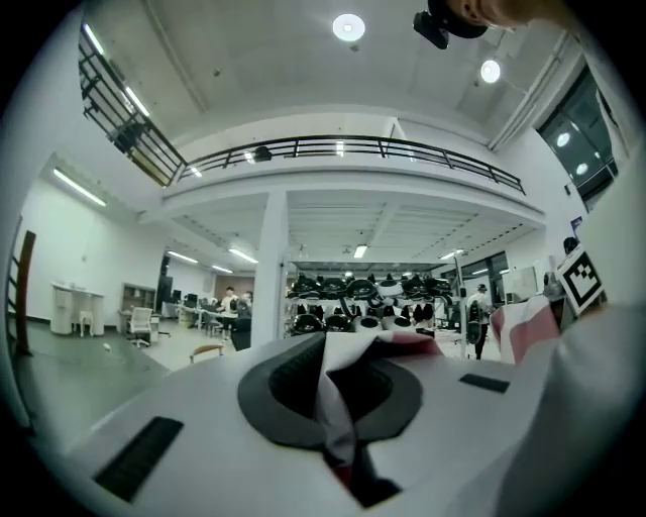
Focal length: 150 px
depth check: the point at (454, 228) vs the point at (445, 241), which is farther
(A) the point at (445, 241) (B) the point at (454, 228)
A
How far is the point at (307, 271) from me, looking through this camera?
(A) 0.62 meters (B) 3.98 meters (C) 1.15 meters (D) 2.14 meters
D
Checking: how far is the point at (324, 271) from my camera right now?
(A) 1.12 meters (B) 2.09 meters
B
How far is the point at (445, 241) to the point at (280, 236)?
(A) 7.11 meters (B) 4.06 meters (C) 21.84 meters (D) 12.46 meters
B
